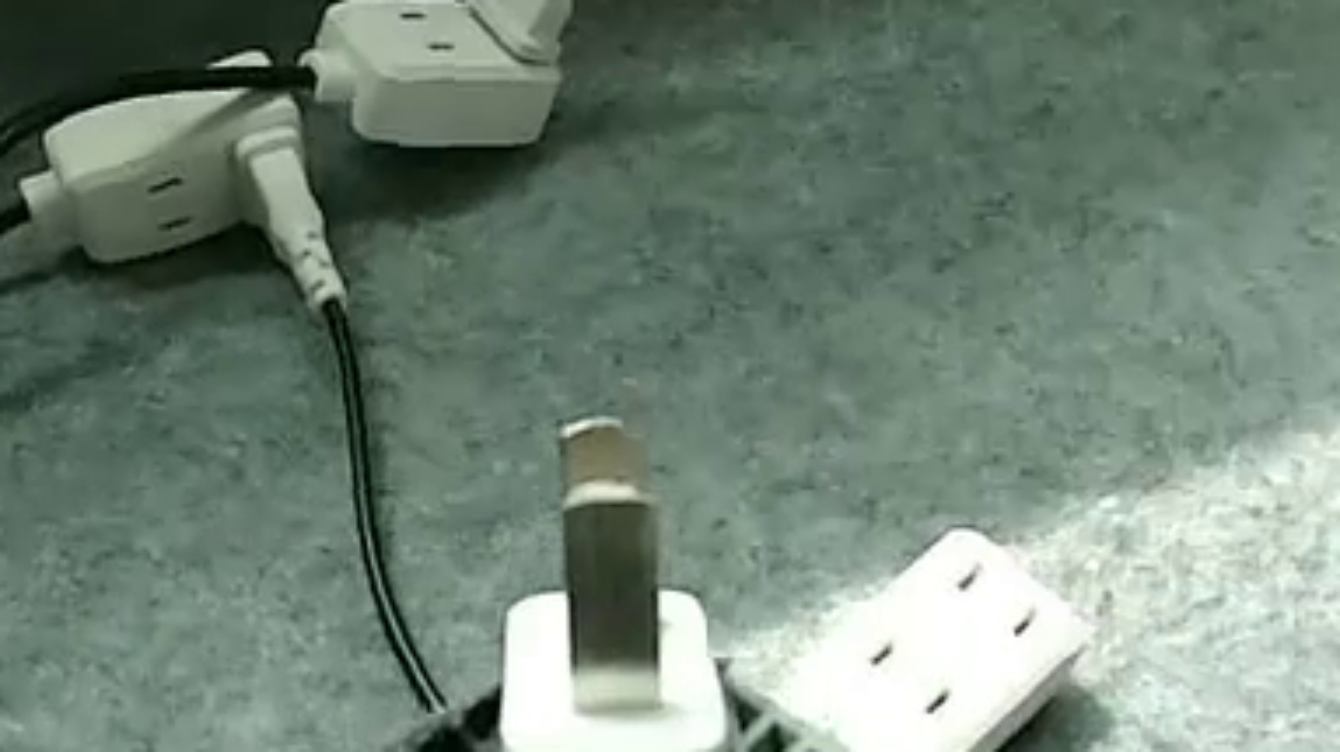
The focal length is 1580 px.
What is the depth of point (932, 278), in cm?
34.1
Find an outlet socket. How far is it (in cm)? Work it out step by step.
Pixel: (939, 659)
Endpoints: (869, 599), (1005, 736)
Size in pixels = sqrt((1005 - 869)^2 + (736 - 599)^2) = 193 px
Real size: about 3.1 cm
Distance = focal length * real size / size in pixels = 1580 * 3.1 / 193 = 25.4 cm
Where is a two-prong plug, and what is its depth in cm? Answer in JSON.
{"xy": [614, 673], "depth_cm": 11.4}
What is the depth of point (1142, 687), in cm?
28.0
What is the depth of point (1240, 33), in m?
0.399
